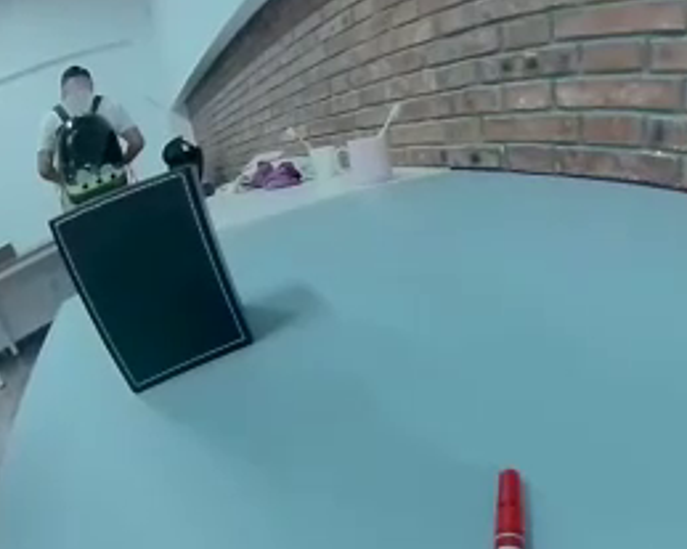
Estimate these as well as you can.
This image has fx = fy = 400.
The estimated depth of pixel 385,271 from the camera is 25.5 centimetres.
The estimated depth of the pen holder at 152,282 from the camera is 24.6 centimetres.
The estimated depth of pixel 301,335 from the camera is 20.4 centimetres.
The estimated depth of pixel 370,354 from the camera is 16.7 centimetres.
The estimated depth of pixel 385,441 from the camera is 11.6 centimetres.
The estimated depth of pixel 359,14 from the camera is 95.5 centimetres.
